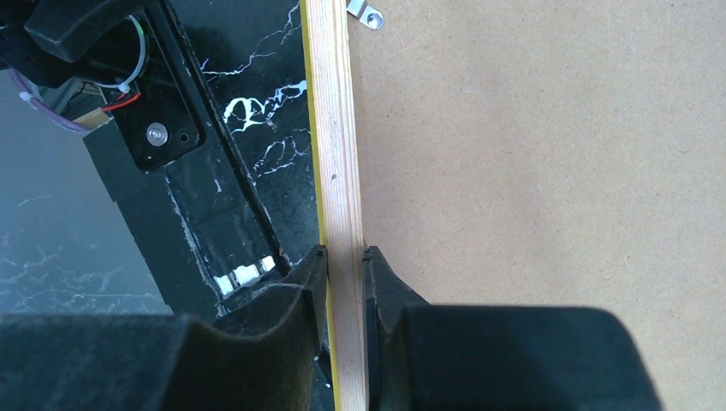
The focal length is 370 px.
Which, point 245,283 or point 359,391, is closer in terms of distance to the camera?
point 359,391

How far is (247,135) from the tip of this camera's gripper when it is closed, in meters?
0.195

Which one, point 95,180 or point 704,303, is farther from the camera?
point 95,180

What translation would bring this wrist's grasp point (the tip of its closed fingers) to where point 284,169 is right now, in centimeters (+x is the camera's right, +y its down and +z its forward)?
(-5.7, -5.0, 15.4)

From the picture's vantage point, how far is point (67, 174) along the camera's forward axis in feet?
1.127

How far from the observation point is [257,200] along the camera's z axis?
31.6 centimetres

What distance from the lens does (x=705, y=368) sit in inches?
8.13

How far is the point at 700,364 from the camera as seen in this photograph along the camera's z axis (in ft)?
0.676

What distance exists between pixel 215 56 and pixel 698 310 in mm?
367

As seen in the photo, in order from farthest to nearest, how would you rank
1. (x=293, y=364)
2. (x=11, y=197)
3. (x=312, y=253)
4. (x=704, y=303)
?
(x=11, y=197) > (x=704, y=303) > (x=312, y=253) > (x=293, y=364)

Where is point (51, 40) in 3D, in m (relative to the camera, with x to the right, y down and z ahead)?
(-0.108, -0.058, 0.127)

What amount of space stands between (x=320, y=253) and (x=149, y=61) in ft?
0.896

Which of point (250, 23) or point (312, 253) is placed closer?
point (312, 253)

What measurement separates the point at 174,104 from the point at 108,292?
19.4 cm

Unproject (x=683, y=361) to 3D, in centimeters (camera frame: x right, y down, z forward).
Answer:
(17.9, 8.5, 20.6)

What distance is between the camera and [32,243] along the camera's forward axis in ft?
1.192

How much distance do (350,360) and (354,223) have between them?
0.056 m

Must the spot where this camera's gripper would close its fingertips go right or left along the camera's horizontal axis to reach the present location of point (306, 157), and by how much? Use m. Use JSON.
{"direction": "left", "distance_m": 0.038}

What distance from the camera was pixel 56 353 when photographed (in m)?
0.031

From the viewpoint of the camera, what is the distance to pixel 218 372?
0.132 ft

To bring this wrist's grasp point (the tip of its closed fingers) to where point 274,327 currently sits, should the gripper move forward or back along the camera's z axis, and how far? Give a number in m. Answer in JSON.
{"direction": "back", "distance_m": 0.084}

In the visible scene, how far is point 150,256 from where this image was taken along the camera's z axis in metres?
0.337

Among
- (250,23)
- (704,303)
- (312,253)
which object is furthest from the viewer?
(250,23)

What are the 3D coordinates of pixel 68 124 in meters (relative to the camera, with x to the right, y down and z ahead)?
(-0.271, -0.078, 0.336)

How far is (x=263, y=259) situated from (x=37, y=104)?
0.256 meters

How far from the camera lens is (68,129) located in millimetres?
337

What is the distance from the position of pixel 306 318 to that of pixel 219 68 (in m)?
0.284
